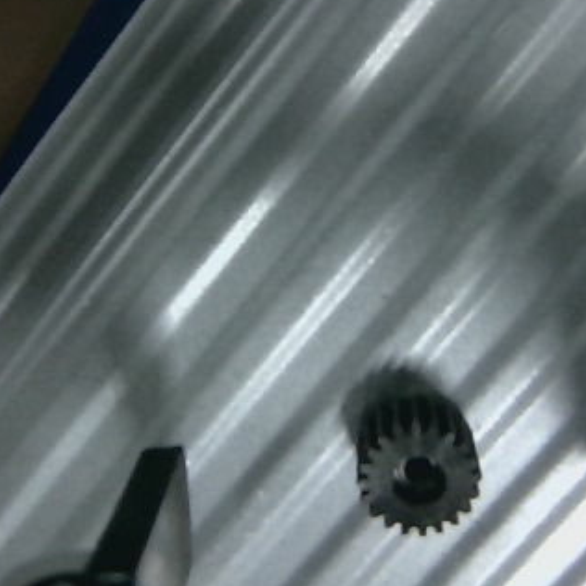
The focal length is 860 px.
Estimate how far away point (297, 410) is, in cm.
15.8
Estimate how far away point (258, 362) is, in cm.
15.6
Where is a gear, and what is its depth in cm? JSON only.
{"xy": [418, 457], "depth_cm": 15.2}
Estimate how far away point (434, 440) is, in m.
0.146
